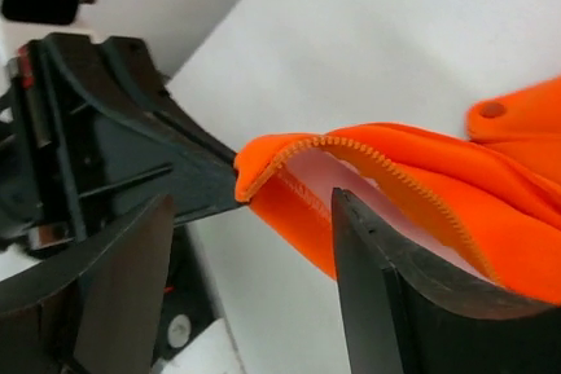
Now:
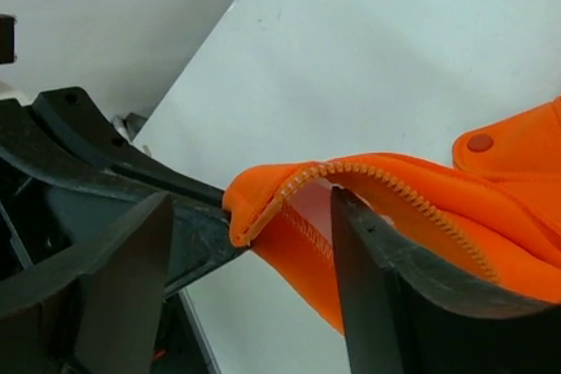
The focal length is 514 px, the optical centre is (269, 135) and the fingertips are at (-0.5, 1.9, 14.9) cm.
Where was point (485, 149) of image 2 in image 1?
[496, 115]
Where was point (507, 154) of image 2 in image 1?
[517, 119]
